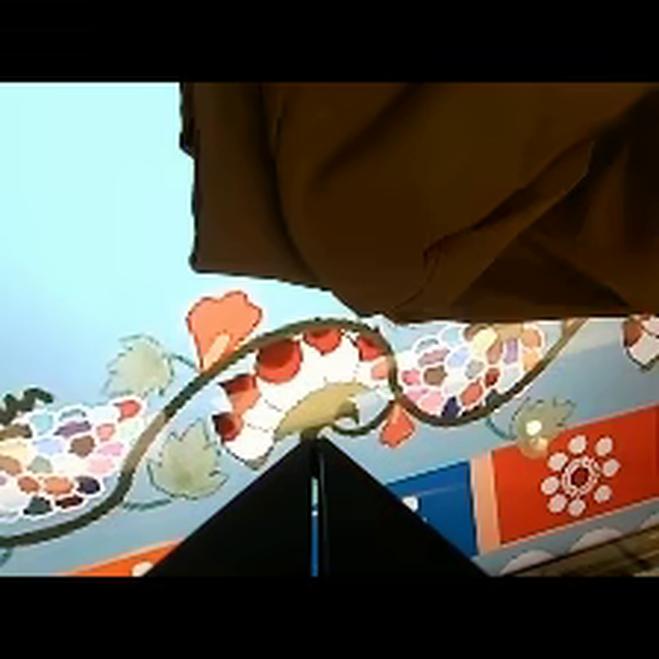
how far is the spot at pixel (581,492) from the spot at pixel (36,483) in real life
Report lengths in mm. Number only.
329
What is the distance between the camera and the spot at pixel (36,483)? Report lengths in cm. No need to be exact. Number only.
37
